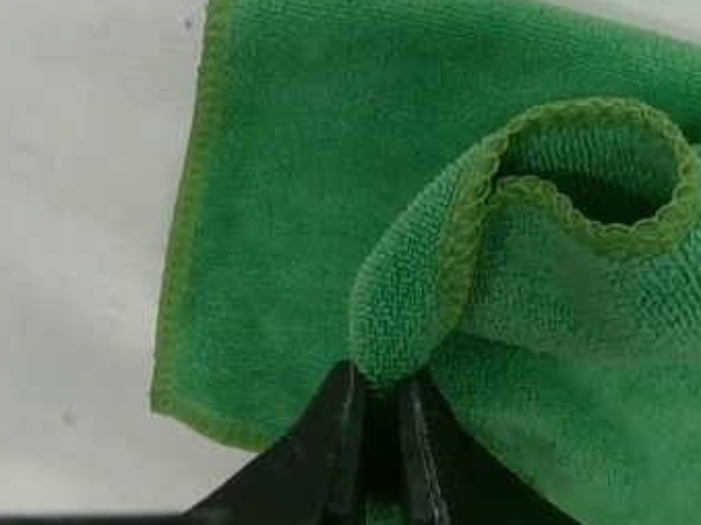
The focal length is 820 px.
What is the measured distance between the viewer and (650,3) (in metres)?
0.177

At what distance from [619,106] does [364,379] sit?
2.35 inches

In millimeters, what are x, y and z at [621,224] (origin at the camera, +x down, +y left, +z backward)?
(-6, -46, -136)

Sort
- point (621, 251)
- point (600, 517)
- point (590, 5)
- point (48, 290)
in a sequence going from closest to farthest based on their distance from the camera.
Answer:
point (621, 251), point (590, 5), point (600, 517), point (48, 290)

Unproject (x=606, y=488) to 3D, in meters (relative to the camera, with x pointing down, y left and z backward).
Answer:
(0.058, -0.065, -0.203)

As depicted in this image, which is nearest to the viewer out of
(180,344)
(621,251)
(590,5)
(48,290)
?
(621,251)

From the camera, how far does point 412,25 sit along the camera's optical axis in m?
0.185

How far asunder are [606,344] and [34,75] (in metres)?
0.169

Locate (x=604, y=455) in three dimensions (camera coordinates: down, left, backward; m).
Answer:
(0.048, -0.063, -0.198)

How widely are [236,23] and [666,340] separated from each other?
0.393 ft

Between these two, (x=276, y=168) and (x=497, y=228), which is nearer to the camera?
(x=497, y=228)

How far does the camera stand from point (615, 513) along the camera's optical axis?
0.681 feet

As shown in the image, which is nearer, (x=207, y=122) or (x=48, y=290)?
(x=207, y=122)

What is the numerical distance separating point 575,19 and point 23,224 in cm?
16.8

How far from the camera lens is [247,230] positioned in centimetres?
22.0

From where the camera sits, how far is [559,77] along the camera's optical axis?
0.593ft

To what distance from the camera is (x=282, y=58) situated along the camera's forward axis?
0.642 ft

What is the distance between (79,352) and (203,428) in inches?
2.23

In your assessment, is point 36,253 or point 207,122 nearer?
point 207,122

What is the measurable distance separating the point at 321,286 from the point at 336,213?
2.1 cm

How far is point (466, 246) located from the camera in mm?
131

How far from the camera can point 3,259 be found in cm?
25.6

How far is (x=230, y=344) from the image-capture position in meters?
0.231
